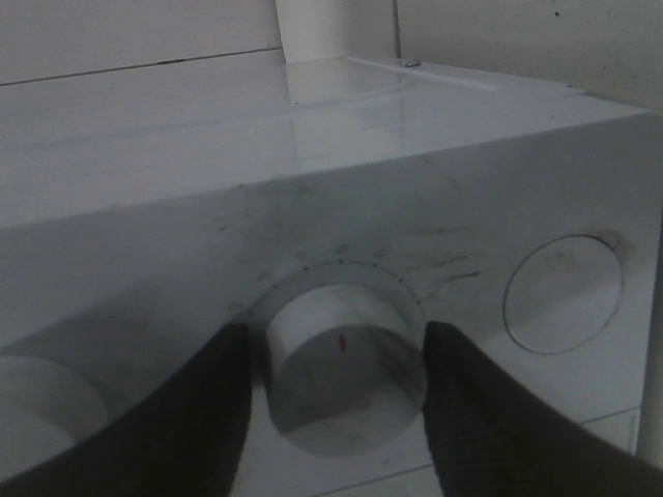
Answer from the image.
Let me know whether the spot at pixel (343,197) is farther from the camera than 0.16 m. No.
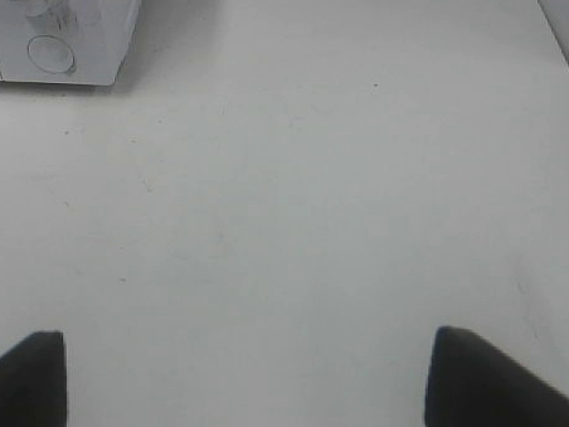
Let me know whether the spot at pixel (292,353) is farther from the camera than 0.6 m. No.
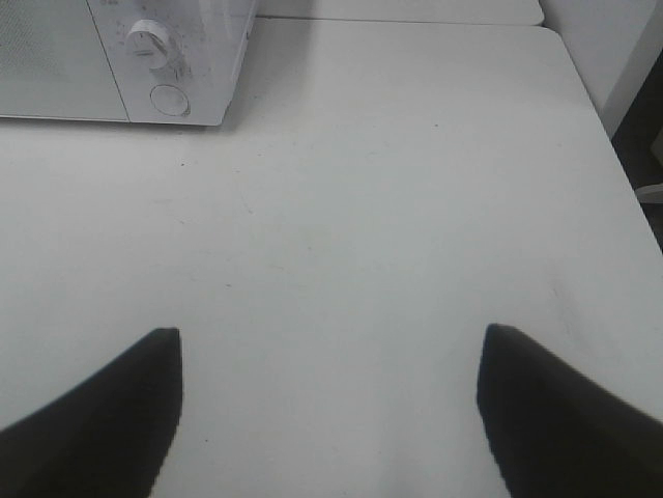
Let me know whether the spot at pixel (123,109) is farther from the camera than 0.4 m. Yes.
